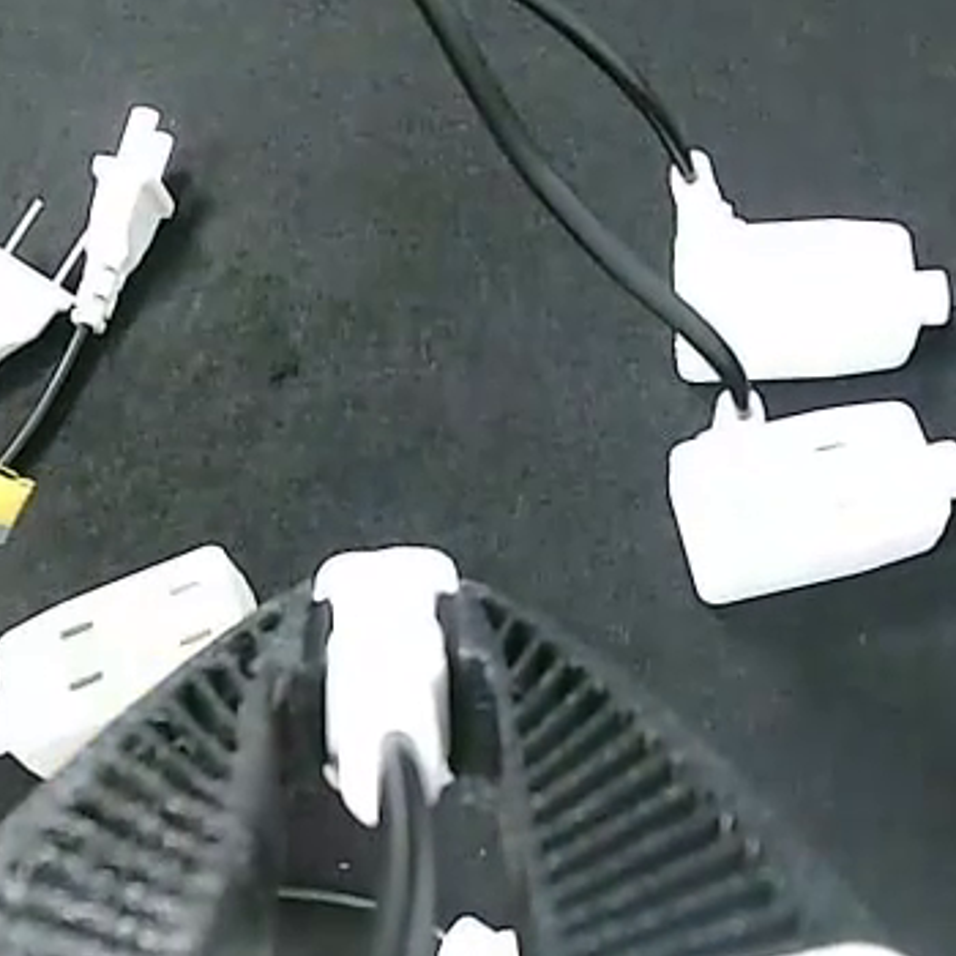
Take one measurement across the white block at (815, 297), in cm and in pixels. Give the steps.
Actual size ≈ 5.1 cm
Opposite edges: (678, 249), (918, 334)
Size in pixels = √((918 - 678)² + (334 - 249)²) = 255 px
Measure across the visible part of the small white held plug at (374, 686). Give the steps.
Actual size ≈ 1.2 cm
Opposite edges: (322, 689), (448, 683)
Size in pixels = √((448 - 322)² + (689 - 683)²) = 126 px
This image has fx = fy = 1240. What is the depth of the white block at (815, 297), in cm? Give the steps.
Depth = focal length × actual size / size in pixels = 1240 × 5.1 / 255 = 24.8 cm
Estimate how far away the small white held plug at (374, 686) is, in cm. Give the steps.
Depth = focal length × actual size / size in pixels = 1240 × 1.2 / 126 = 11.8 cm
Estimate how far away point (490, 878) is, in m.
0.214
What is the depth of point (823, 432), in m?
0.241
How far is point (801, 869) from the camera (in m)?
0.090
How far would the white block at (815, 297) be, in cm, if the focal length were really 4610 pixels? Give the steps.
Depth = focal length × actual size / size in pixels = 4610 × 5.1 / 255 = 92.2 cm
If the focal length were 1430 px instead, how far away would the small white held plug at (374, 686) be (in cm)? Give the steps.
Depth = focal length × actual size / size in pixels = 1430 × 1.2 / 126 = 13.6 cm
